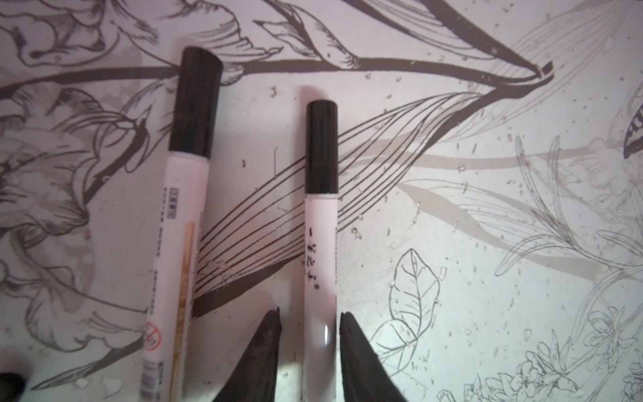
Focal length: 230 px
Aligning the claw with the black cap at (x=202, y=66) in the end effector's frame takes 3.6 cm left and 9.0 cm up.
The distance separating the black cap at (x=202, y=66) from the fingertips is 10.2 cm.
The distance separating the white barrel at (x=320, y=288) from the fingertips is 1.8 cm.
